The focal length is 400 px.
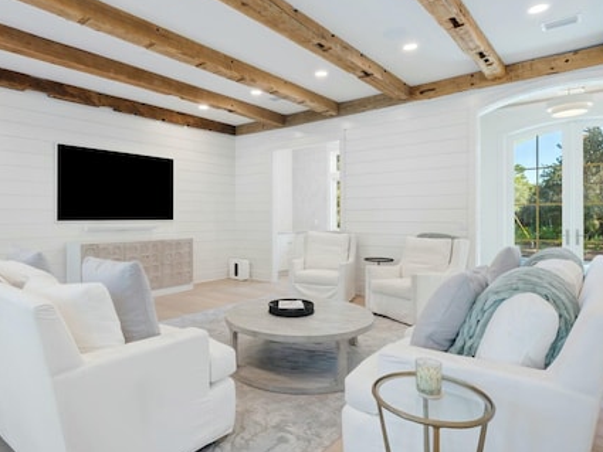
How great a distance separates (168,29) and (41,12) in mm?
967

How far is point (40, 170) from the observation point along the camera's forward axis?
4.47 m

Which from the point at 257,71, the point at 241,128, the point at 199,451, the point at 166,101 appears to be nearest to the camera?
the point at 199,451

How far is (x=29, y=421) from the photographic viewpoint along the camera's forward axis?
1526mm

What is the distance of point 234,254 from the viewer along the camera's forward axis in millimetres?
6978

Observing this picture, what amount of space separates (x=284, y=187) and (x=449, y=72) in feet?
12.5

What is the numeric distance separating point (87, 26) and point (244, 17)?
122 cm

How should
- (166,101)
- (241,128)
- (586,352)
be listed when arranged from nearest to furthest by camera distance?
(586,352) → (166,101) → (241,128)

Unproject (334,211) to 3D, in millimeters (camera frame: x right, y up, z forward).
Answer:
(624, 297, 8068)

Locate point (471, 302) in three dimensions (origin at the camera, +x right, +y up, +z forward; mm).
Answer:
(748, -338, 1849)

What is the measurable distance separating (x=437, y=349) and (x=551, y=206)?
5061 millimetres

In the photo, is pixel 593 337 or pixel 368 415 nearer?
pixel 593 337

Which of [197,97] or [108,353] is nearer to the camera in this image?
[108,353]

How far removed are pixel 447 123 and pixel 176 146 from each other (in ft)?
12.6

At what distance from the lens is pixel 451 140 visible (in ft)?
16.0

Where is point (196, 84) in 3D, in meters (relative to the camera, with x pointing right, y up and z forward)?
(-1.31, 1.76, 4.78)

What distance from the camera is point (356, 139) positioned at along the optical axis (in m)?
5.63

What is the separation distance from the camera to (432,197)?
503 cm

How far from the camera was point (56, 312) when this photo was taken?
4.35ft

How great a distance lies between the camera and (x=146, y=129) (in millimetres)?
5580

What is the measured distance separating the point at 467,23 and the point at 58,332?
341cm

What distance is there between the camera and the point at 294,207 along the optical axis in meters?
8.23
